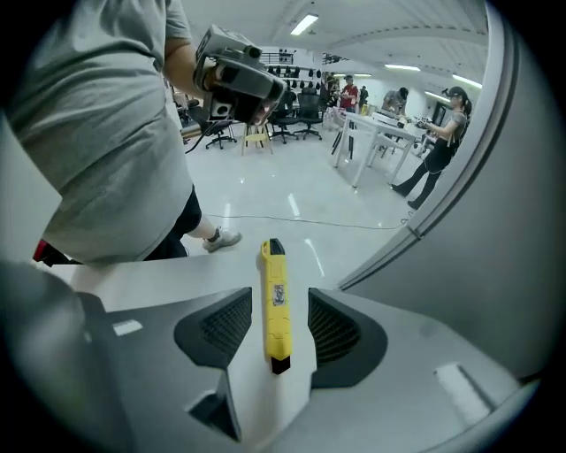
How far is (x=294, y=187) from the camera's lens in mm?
1526

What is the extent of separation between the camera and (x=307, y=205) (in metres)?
1.335

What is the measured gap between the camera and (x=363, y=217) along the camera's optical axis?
1.254 meters

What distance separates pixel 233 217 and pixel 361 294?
1.171 metres

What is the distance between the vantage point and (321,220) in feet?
3.985

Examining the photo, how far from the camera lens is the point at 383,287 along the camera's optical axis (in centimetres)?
43.1

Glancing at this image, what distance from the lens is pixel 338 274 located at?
90.8cm

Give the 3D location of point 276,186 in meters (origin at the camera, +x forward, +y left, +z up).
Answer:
(1.530, 0.072, 0.448)

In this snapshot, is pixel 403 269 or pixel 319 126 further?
pixel 319 126

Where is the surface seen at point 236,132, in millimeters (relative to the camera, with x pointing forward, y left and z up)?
(3080, 1234, 2480)

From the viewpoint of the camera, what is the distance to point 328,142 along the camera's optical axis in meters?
2.570

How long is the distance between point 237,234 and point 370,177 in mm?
1976

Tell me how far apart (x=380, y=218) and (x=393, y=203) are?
443mm

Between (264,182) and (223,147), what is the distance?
170.8cm

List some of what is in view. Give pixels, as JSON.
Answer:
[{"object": "utility knife", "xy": [275, 305]}]

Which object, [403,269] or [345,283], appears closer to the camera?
[403,269]

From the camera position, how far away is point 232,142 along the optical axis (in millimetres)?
2552

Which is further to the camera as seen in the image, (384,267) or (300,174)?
(300,174)
